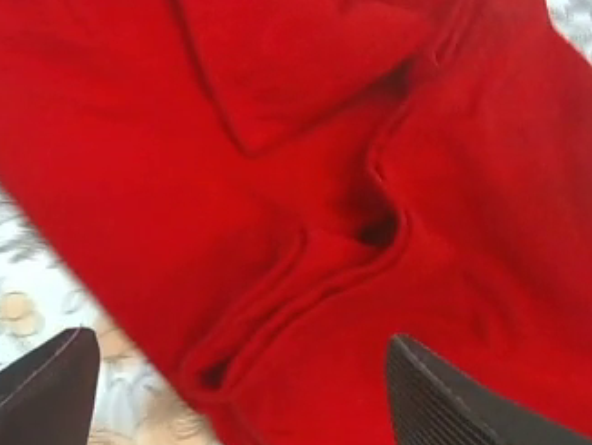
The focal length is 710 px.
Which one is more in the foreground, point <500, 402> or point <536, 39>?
point <500, 402>
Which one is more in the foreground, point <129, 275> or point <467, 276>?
point <129, 275>
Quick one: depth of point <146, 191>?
261 millimetres
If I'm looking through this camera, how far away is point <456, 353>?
284 millimetres
